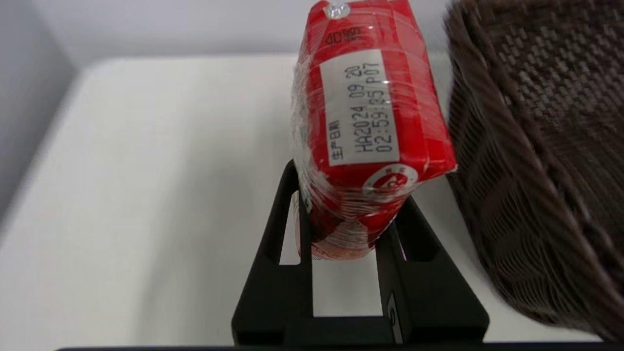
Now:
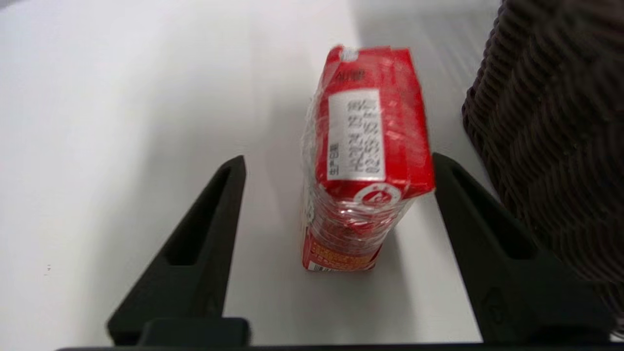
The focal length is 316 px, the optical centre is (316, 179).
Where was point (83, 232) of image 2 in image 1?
[145, 239]
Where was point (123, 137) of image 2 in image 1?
[173, 169]
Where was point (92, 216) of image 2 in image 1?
[151, 228]
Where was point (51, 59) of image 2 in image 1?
[121, 109]
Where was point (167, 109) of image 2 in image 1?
[206, 147]
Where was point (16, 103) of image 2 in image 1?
[98, 143]
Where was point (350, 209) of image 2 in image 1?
moved
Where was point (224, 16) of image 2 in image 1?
[250, 72]
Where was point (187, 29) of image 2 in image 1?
[221, 83]
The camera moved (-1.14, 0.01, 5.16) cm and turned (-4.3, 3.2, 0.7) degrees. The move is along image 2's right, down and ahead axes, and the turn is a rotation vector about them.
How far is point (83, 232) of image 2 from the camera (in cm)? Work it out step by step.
Same point in image 1: (145, 239)
Lens distortion: small
With the camera's turn undone = (145, 239) rotated by (4.3, -3.2, -0.7) degrees = (124, 218)
Shift in x = 124 - 83 = 41 px
Pixels from centre = 124 - 316 = -192 px
Depth = (focal length × move right - pixels from centre × move ahead) / shift = (316 × (-1.14) - (-192) × 5.16) / 41 = (-360.24 - (-990.72)) / 41 = 630.48 / 41 = 15.4 cm
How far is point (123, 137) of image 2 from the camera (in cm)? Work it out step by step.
Same point in image 1: (173, 169)
Lens distortion: small
With the camera's turn undone = (173, 169) rotated by (4.3, -3.2, -0.7) degrees = (150, 146)
Shift in x = 150 - 123 = 27 px
Pixels from centre = 150 - 316 = -166 px
Depth = (focal length × move right - pixels from centre × move ahead) / shift = (316 × (-1.14) - (-166) × 5.16) / 27 = (-360.24 - (-856.56)) / 27 = 496.32 / 27 = 18.4 cm
